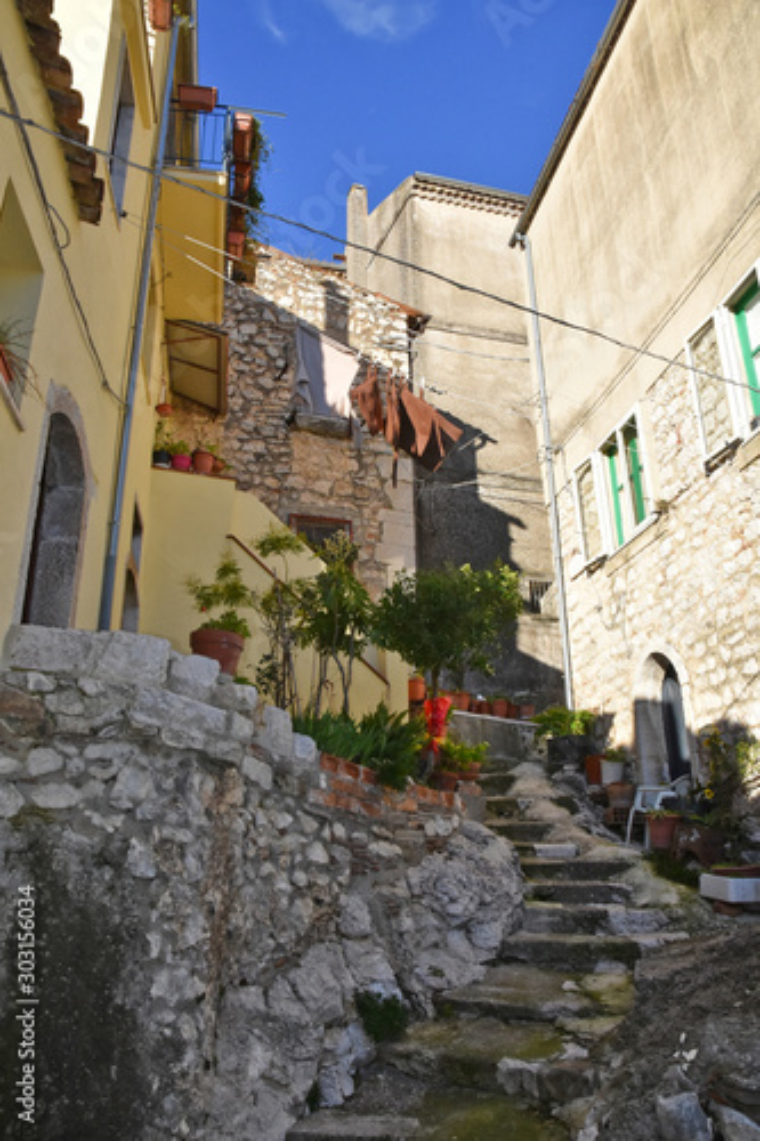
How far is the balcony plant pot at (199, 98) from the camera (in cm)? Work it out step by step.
Edge pixels: (177, 98), (217, 98)
Actual span ≈ 38.6 cm
Span in the image = 217 - 177 = 40 px
Focal length ≈ 860 px
Distance from the camera = focal length * actual span / span in the image = 860 * 38.6 / 40 = 829.9 cm
